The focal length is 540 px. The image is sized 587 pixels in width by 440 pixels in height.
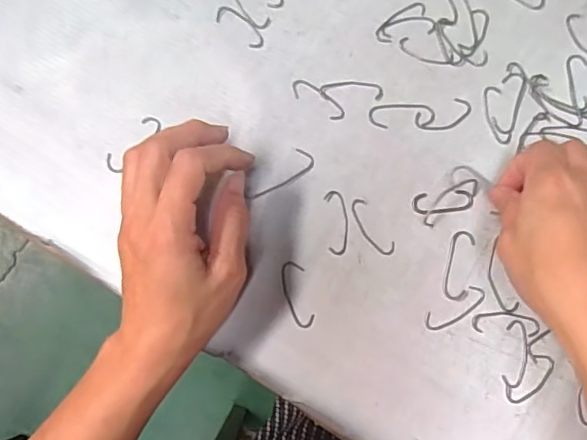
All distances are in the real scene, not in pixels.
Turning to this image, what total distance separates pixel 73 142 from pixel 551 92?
0.315 meters

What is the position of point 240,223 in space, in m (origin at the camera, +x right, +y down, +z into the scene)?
(-0.029, 0.002, 0.300)

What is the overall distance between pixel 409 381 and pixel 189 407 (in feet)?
2.800

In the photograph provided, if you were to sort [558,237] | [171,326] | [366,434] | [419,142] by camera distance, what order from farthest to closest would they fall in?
[419,142] > [366,434] > [171,326] > [558,237]

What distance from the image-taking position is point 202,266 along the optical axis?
0.284 metres

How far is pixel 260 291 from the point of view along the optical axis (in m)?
0.328

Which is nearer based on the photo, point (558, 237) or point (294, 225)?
point (558, 237)

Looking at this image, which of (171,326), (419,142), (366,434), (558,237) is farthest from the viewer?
(419,142)

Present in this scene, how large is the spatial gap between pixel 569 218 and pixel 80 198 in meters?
0.282

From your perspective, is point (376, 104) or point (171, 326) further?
point (376, 104)

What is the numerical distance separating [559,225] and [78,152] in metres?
0.284

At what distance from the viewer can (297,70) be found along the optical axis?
1.177 feet

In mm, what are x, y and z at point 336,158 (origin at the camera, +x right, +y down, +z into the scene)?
(28, -40, 348)

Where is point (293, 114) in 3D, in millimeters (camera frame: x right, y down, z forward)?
(0, -69, 353)

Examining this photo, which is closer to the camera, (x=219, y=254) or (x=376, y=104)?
(x=219, y=254)

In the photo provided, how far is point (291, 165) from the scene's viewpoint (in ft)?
1.137

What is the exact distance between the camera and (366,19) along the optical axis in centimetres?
36.7

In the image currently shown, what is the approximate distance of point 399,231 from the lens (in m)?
0.338

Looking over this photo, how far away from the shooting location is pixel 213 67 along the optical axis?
1.173 ft

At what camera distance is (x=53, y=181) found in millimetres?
345

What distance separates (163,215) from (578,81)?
285 millimetres

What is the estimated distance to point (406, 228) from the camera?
1.110 ft

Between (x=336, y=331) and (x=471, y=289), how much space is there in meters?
0.088
